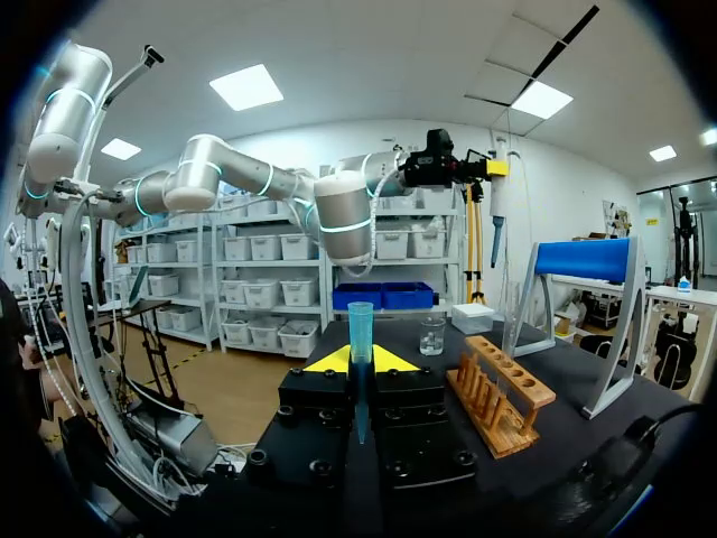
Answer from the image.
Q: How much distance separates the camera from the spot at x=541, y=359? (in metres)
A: 0.397 metres.
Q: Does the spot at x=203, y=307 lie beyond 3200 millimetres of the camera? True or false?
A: False.
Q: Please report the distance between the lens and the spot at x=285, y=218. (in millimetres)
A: 2006 millimetres.
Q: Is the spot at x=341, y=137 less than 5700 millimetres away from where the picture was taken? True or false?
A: True.
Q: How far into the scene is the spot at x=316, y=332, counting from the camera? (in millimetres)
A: 2090 millimetres.
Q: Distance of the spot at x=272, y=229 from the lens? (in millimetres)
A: 2476 millimetres.
